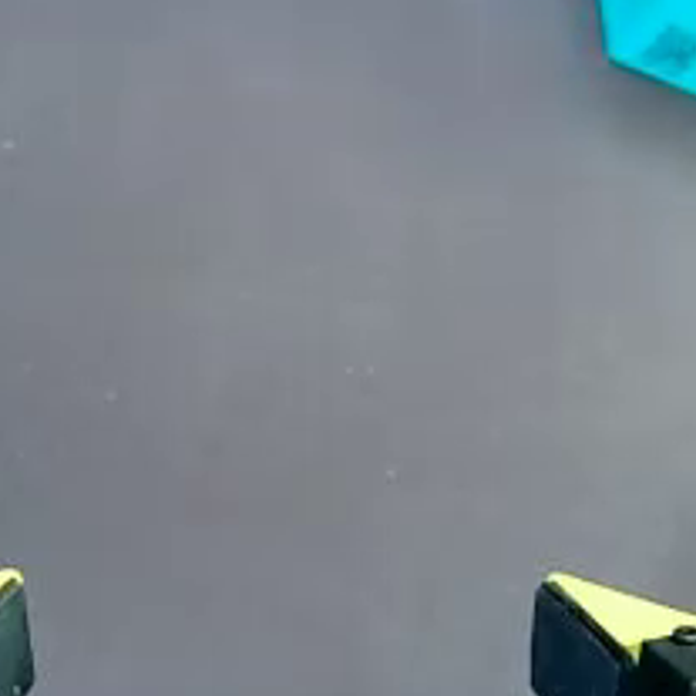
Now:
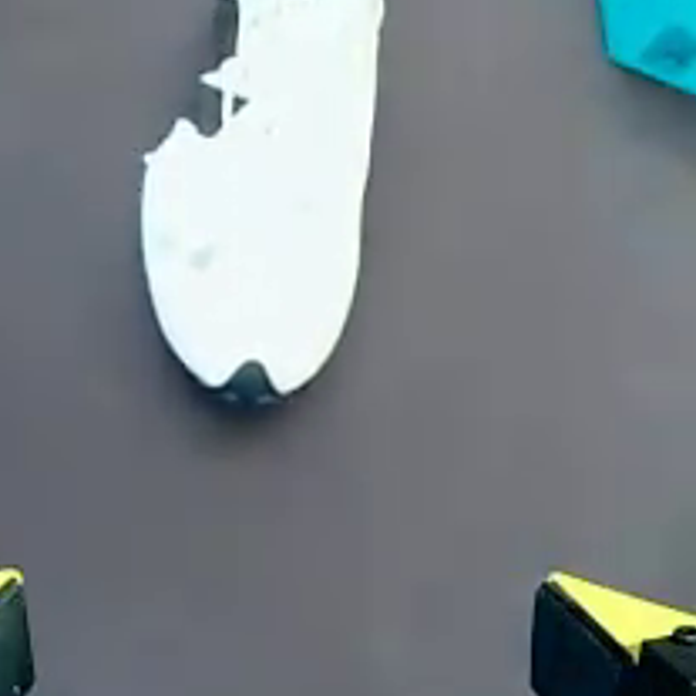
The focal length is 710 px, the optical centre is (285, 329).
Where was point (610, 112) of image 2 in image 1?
[608, 113]
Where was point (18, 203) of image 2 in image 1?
[17, 204]
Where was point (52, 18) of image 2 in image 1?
[51, 19]
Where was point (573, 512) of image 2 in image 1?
[571, 512]
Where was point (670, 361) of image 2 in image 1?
[669, 361]
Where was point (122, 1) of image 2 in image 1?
[121, 2]
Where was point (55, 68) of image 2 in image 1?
[54, 70]
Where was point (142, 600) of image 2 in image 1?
[141, 600]
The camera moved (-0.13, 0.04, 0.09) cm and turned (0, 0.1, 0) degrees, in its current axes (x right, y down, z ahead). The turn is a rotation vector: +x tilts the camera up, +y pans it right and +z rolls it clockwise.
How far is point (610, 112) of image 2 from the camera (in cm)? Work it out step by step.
In image 1: (608, 113)
Lens distortion: too large to triangulate
Estimated depth: about 44.9 cm
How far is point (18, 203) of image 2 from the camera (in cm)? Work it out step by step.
In image 1: (17, 204)
Lens distortion: too large to triangulate
Estimated depth: about 35.8 cm
